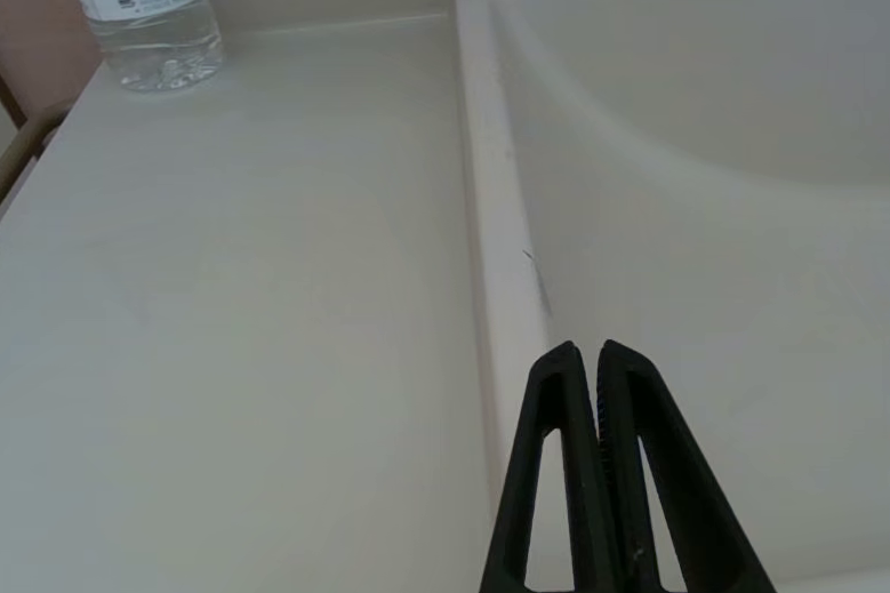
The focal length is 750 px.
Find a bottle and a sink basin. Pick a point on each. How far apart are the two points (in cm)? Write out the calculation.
Bottle: pixel (150, 15), depth ≈ 43.8 cm
Sink basin: pixel (775, 158), depth ≈ 41.3 cm
Offset across the image ≈ 37.2 cm
Depth offset = 43.8 - 41.3 = 2.5 cm
Distance = √(offset across the image² + depth offset²) = √(37.2² + 2.5²) = 37.3 cm
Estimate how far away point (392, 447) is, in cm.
29.8
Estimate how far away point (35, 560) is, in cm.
27.7
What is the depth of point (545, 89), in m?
0.386
